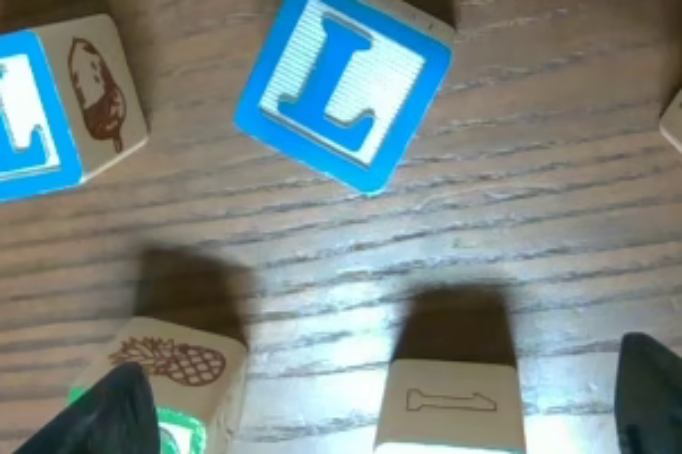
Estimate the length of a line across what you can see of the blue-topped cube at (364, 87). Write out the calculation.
Real size ≈ 2.9 cm
Edge pixels: (269, 40), (423, 117)
Apparent size = √((423 - 269)² + (117 - 40)²) = 172 px
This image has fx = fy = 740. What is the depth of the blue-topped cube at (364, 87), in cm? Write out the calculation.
Distance = focal length · real size / apparent size = 740 · 2.9 / 172 = 12.5 cm
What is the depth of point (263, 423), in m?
0.182
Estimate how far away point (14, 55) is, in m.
0.134
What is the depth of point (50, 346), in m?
0.185
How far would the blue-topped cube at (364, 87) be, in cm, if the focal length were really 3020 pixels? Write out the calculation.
Distance = focal length · real size / apparent size = 3020 · 2.9 / 172 = 50.9 cm
